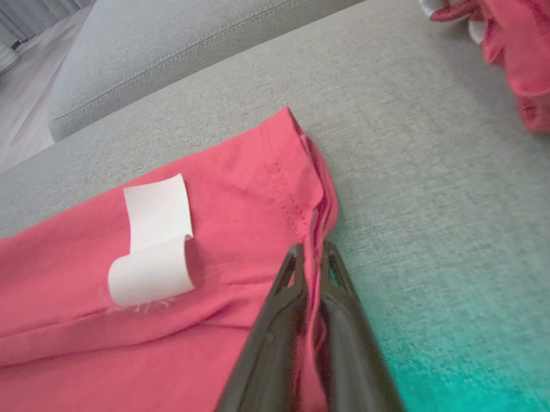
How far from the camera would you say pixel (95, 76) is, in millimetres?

439 millimetres

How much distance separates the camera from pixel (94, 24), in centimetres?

55.7 centimetres

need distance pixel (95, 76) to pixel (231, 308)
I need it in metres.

0.467 metres

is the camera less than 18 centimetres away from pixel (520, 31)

yes

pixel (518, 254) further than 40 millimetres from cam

yes

